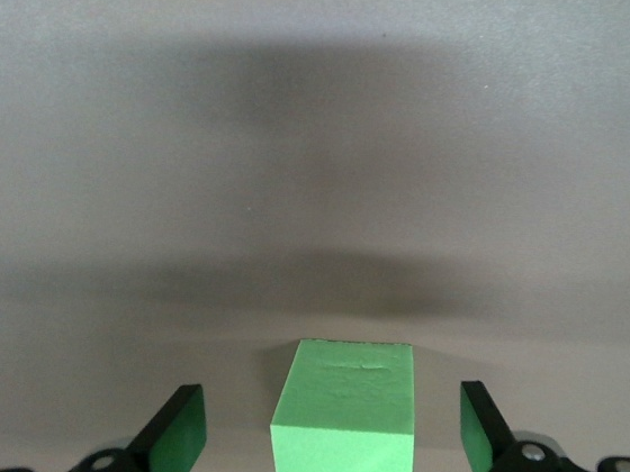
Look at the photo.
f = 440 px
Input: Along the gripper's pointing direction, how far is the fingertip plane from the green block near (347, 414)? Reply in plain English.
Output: The forward offset of the green block near (347, 414) from the gripper's fingertips along the approach axis is 2.2 cm.
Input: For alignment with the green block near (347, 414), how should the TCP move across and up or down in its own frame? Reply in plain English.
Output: In gripper coordinates, pointing the fingers straight at the green block near (347, 414) calls for a shift of 0.4 cm to the right and 2.3 cm down.
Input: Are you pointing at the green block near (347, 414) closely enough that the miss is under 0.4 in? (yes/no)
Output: No.
